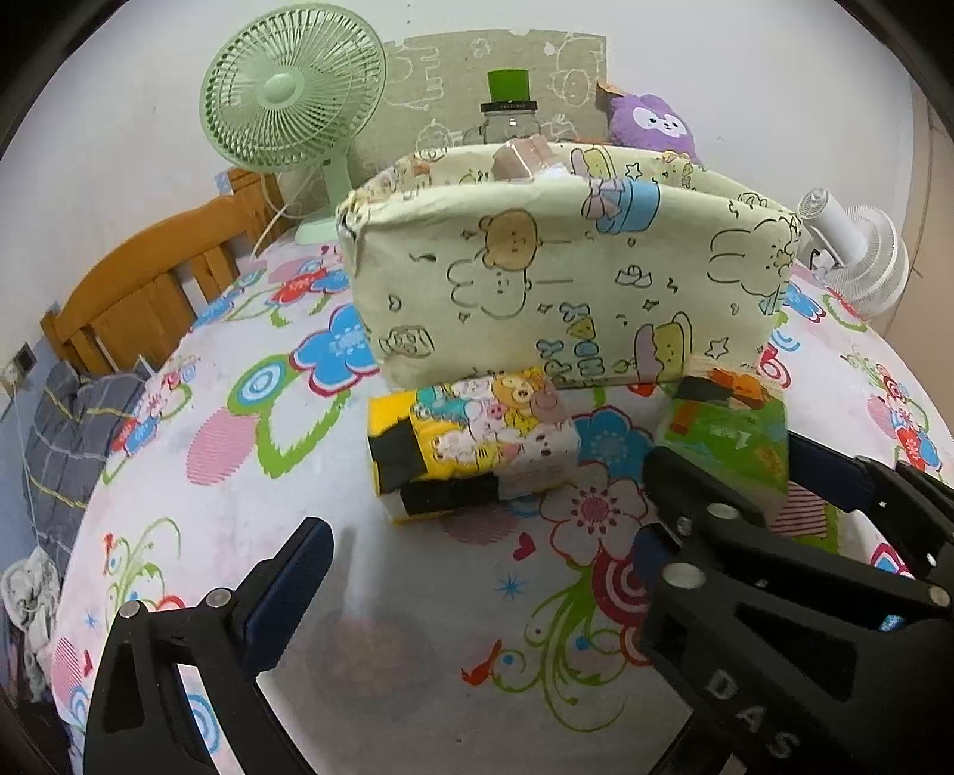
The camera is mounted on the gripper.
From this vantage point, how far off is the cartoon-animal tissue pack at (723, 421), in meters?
around 0.114 m
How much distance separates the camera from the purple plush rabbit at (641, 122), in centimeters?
around 36.3 cm
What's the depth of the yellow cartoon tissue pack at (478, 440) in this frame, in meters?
around 0.127 m
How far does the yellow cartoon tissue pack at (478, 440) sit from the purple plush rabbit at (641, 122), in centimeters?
around 54.4 cm
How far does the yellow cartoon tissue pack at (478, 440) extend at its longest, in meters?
around 0.071 m
